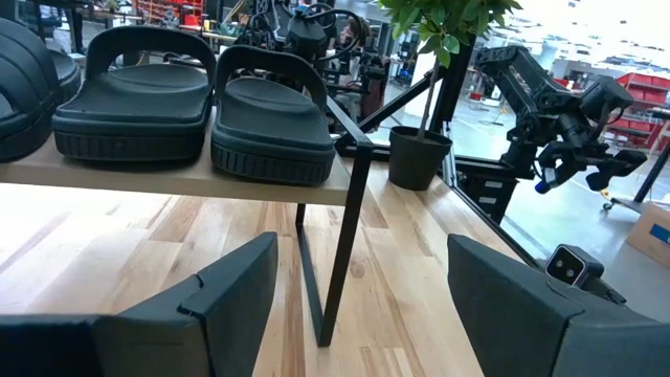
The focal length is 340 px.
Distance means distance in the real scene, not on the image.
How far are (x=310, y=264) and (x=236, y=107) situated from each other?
210 millimetres

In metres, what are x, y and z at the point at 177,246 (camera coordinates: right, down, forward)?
(-0.182, 0.063, 0.386)

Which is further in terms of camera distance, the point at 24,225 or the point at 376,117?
the point at 376,117

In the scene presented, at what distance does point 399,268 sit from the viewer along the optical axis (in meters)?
0.42

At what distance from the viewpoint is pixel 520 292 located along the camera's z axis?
69mm

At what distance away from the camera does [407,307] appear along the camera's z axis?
1.183 feet

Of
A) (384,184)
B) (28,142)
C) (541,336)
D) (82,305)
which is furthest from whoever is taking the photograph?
(384,184)

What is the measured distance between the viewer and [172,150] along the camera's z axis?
21.2 centimetres

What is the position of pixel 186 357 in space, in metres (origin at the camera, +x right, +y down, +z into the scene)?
(-0.024, 0.027, 0.054)

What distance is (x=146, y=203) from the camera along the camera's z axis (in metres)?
0.45

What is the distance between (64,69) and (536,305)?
1.144ft

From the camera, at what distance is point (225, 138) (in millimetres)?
211

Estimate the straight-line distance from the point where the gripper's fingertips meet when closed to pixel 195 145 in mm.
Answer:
161

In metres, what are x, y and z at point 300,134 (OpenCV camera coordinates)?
(-0.024, -0.038, 0.225)

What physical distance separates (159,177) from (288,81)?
6.13 inches

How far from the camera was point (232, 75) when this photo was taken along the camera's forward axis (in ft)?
1.00

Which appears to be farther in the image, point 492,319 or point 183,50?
point 183,50

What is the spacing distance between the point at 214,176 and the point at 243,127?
37 millimetres

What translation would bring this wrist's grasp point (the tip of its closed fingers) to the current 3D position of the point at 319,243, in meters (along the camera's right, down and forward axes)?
(-0.033, 0.048, 0.332)

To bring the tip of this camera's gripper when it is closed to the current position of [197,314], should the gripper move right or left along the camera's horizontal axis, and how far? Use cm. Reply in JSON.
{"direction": "left", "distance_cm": 3.4}

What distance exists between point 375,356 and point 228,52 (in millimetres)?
289

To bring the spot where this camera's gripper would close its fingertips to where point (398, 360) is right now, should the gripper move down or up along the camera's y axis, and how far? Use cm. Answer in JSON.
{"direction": "down", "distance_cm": 13.0}

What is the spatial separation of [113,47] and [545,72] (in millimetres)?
820

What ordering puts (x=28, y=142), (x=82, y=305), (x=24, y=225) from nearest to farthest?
(x=28, y=142) < (x=82, y=305) < (x=24, y=225)

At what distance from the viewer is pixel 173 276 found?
1.120 ft

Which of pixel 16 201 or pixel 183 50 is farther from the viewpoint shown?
pixel 16 201

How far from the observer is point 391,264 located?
1.405 feet
